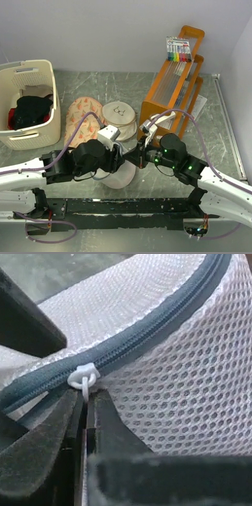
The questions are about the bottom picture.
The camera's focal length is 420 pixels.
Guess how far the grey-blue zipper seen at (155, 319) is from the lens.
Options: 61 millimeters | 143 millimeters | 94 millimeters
143 millimeters
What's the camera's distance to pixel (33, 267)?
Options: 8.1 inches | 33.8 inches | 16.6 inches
16.6 inches
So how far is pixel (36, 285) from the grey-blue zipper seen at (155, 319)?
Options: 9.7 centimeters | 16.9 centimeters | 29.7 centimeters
29.7 centimeters
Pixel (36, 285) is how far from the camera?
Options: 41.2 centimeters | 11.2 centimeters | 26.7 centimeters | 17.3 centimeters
41.2 centimeters
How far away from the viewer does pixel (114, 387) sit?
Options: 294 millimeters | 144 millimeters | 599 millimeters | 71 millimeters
144 millimeters
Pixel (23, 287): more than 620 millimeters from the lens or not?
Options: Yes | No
No
